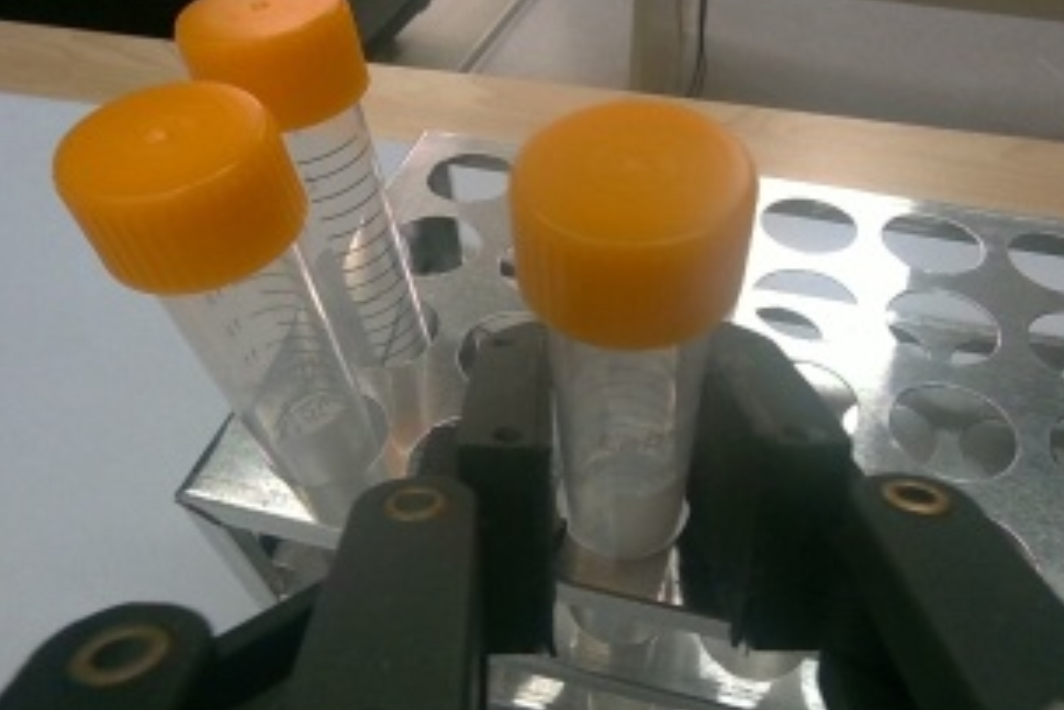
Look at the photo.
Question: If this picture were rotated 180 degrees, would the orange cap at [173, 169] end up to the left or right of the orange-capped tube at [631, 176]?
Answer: right

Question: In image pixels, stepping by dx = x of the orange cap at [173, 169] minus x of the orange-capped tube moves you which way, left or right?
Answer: left

